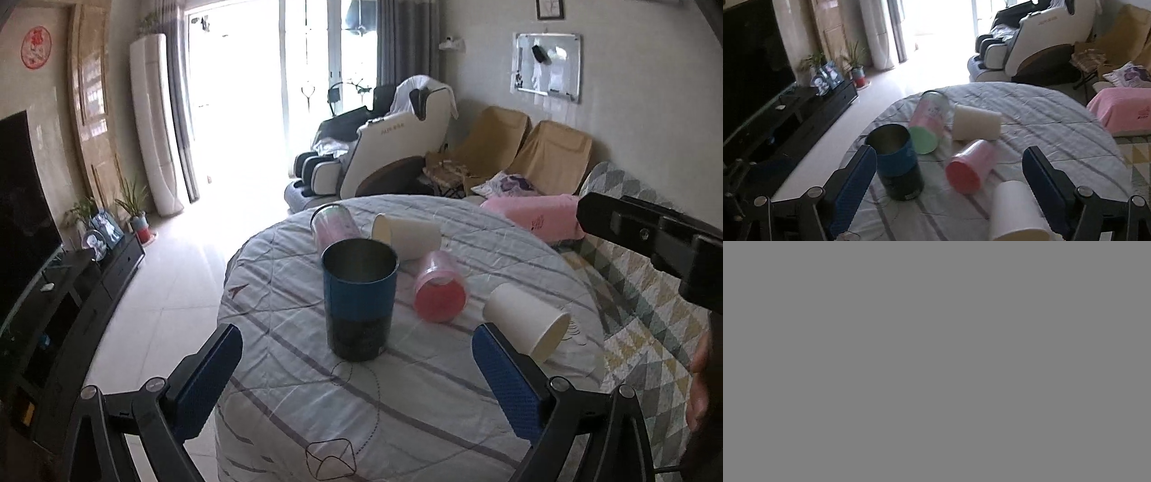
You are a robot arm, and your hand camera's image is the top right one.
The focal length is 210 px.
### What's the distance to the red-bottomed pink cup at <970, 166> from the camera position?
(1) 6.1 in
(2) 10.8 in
(2) 10.8 in

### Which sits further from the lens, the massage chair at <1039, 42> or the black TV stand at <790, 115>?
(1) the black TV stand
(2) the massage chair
(2) the massage chair

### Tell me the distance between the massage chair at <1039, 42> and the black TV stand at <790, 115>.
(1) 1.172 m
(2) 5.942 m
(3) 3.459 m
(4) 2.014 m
(4) 2.014 m

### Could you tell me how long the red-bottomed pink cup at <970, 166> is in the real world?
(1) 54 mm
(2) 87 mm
(2) 87 mm

